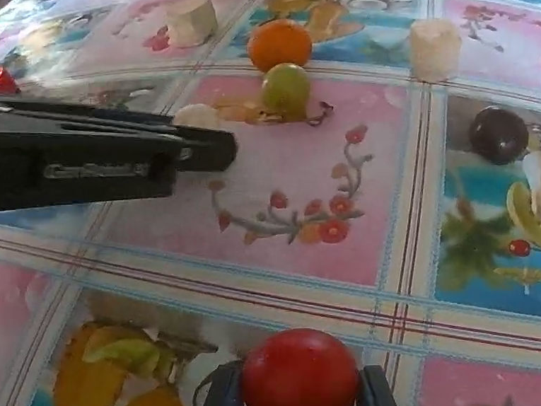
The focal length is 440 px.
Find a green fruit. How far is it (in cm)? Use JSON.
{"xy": [284, 94], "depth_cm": 20.4}
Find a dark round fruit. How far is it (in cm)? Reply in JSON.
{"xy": [496, 132], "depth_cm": 17.3}
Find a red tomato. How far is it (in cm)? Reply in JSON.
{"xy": [300, 378], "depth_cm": 10.7}
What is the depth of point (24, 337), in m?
0.165
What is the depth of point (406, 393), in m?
0.137
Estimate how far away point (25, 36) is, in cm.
36.7
